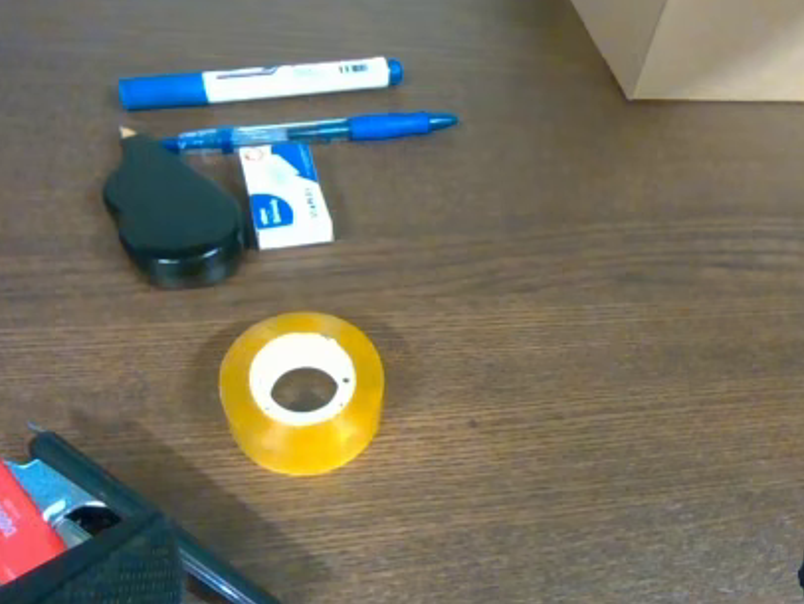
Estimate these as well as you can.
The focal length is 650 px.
Starting at the middle of the photo, does the path to the box seen at x=717, y=28 head away from or towards the left border? Format: JSON
Answer: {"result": "away from"}
If the robot turns its camera a little to the right, does the box seen at x=717, y=28 move toward the middle of the view? Format: JSON
Answer: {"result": "yes"}
